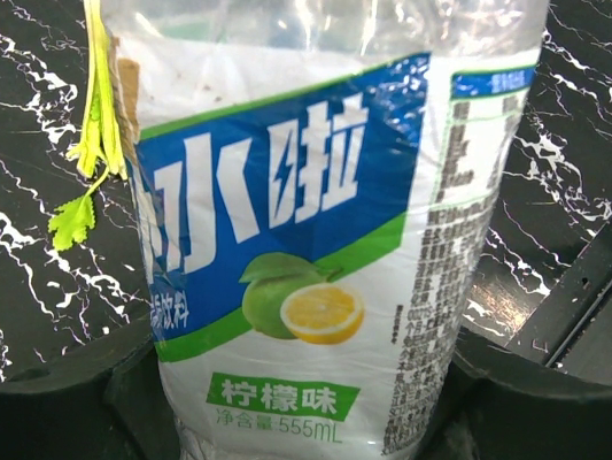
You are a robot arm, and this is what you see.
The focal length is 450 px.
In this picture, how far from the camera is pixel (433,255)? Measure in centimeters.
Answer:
6.4 cm or so.
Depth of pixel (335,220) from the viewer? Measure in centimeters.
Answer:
It's 6.2 cm away.
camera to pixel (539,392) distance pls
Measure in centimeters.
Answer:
The depth is 6.3 cm.
